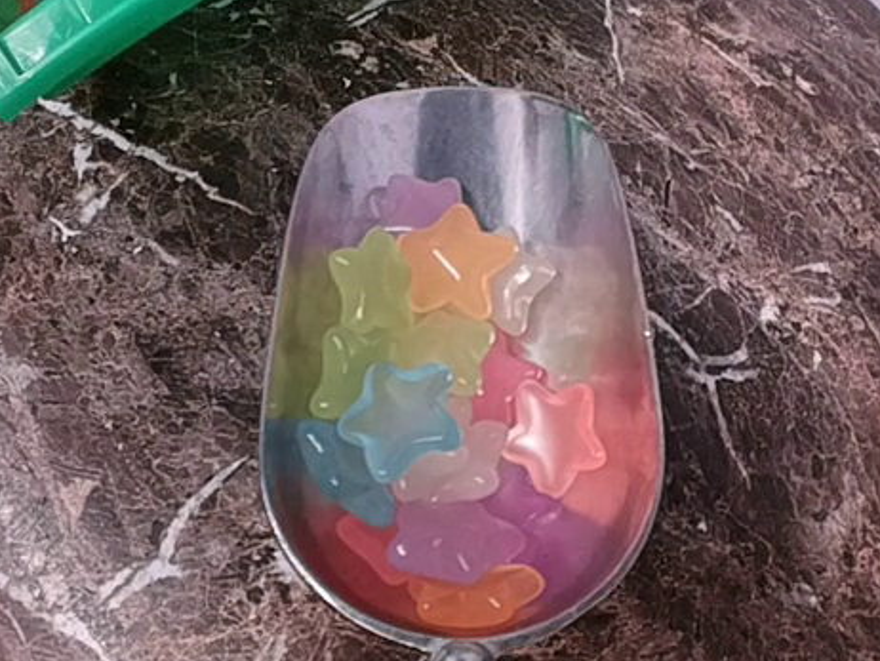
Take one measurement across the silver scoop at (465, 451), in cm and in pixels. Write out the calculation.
Actual span ≈ 6.1 cm
Edges: (261, 451), (661, 451)
Span in the image = 661 − 261 = 400 px
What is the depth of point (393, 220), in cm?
11.0
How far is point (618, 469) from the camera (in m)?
0.095
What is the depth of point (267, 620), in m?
0.195
